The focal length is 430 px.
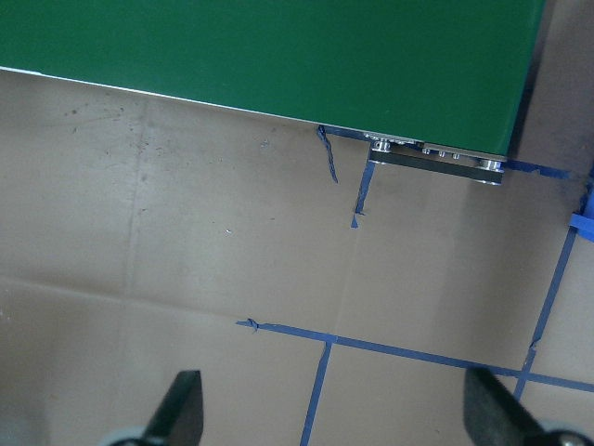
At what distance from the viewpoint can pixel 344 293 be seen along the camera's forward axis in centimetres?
50.2

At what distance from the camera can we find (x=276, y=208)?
0.486 metres

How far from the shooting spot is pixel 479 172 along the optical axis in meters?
0.401

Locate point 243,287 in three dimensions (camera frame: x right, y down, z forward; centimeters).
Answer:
(-6.5, 7.5, 50.5)

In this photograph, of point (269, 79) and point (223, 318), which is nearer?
point (269, 79)

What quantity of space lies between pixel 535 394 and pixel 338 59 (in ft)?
1.489

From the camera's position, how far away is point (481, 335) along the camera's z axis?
0.507 meters

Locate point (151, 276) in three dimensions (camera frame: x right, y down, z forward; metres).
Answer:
(-0.172, 0.062, 0.506)

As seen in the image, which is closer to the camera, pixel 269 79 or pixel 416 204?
pixel 269 79

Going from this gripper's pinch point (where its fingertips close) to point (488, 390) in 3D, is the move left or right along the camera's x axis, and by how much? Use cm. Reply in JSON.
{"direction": "right", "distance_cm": 4.4}

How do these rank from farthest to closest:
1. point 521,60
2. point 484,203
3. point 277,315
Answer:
point 277,315, point 484,203, point 521,60

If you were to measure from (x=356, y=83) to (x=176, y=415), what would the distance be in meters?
0.337

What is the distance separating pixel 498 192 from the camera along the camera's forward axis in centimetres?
47.4

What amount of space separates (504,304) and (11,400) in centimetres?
61.8

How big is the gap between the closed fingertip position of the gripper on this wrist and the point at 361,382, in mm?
393

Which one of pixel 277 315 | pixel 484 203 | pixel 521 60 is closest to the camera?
pixel 521 60

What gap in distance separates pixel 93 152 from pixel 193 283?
0.184m

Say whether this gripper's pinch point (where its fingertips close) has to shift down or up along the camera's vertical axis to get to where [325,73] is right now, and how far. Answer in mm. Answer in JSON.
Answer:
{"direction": "up", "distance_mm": 192}

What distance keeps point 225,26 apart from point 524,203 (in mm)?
362

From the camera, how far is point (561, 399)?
520 millimetres

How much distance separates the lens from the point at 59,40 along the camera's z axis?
0.392 meters

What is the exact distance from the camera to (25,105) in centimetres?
47.1

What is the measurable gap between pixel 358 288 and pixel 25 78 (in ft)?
1.427

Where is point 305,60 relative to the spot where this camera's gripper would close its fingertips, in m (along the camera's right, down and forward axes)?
(-0.006, -0.203, 0.228)

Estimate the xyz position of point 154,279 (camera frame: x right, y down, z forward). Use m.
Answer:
(-0.169, 0.066, 0.506)

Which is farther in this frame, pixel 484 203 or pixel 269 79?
pixel 484 203

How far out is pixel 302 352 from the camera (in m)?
0.518
